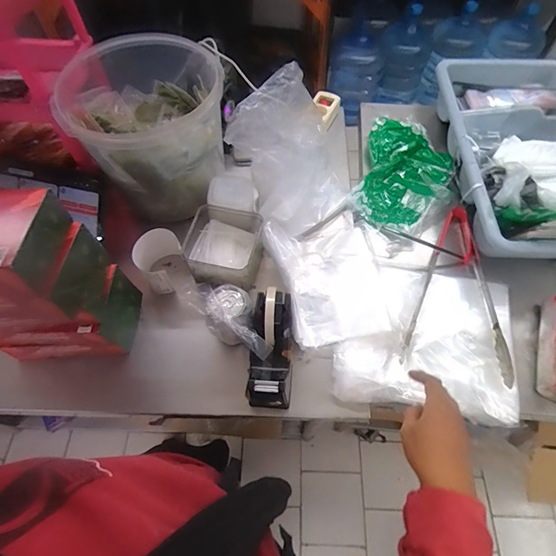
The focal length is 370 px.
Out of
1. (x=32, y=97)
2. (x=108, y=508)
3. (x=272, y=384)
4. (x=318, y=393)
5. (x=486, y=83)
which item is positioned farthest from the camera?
(x=486, y=83)

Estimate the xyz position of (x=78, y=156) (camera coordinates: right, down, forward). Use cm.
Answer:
(-43.5, -26.5, 81.4)

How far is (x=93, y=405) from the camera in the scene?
0.58 metres

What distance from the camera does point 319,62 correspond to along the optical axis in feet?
6.13

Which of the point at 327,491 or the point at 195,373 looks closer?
the point at 195,373

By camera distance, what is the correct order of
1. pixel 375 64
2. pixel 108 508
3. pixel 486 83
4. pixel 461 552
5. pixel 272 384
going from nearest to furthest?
1. pixel 108 508
2. pixel 461 552
3. pixel 272 384
4. pixel 486 83
5. pixel 375 64

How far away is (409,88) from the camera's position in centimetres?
223.9

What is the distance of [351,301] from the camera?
633 millimetres

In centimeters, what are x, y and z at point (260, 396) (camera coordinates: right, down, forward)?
(-2.6, 17.9, 56.4)

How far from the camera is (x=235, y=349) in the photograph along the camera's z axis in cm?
61.1

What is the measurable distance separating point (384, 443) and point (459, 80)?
1.15 m

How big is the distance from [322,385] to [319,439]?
2.876 feet

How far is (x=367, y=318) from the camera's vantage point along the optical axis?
2.026 feet

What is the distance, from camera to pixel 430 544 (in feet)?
1.04

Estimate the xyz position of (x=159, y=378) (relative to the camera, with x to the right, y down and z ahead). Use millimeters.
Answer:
(-189, 160, 595)

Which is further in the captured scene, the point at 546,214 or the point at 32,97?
the point at 32,97

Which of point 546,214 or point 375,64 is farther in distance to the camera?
point 375,64

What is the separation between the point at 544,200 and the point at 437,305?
0.738 feet

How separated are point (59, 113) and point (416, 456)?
0.67m

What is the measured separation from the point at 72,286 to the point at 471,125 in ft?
2.73

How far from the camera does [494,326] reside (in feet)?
2.01

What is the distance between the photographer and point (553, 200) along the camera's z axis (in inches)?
22.47

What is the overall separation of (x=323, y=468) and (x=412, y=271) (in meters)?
0.93
